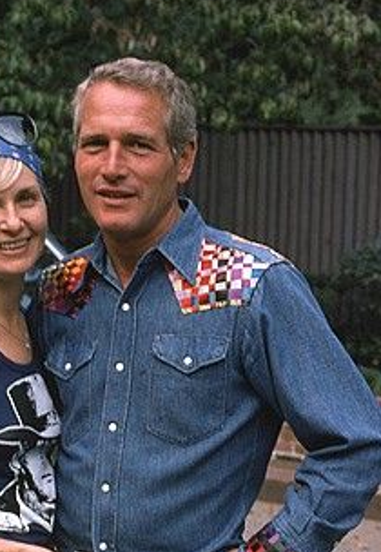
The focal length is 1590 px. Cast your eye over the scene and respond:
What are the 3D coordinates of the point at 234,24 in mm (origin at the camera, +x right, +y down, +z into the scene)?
(280, -1594, 10268)

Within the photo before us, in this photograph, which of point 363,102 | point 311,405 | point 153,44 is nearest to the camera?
point 311,405

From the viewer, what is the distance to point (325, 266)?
13.1m

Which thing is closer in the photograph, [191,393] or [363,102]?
[191,393]

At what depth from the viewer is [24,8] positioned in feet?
31.6

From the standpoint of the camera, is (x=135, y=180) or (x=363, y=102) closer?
(x=135, y=180)

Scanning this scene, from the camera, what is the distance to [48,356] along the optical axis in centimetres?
265

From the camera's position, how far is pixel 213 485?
8.41ft

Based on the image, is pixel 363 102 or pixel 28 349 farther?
pixel 363 102

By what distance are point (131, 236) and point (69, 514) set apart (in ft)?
1.54

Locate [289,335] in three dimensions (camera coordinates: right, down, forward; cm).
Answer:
(16, 9, 251)

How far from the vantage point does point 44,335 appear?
8.86 feet

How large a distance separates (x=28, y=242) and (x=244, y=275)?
354mm

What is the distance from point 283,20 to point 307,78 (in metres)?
1.10

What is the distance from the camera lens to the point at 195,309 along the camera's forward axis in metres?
2.57

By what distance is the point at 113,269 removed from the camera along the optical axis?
8.77ft

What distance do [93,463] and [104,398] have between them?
11cm

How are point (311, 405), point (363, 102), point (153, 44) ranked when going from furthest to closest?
point (363, 102)
point (153, 44)
point (311, 405)

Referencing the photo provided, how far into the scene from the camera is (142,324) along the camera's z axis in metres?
2.60

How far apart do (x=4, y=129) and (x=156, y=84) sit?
269 millimetres

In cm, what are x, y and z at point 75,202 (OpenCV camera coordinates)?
(-99, -63, 1375)

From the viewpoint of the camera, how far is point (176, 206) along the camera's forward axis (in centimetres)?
268

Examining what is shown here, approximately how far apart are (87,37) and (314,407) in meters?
8.25
